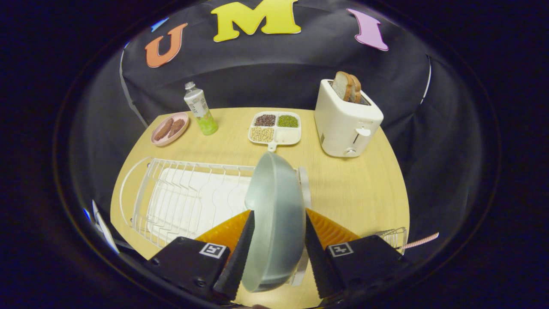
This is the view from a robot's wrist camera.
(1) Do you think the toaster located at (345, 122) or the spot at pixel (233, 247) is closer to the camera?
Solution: The spot at pixel (233, 247).
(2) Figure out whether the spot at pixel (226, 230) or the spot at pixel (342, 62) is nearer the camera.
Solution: The spot at pixel (226, 230).
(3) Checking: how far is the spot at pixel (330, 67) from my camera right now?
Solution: About 40.5 centimeters.
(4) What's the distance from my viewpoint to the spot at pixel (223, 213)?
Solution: About 27.2 centimeters.
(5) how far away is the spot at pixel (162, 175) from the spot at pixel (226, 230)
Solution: About 40.9 centimeters.
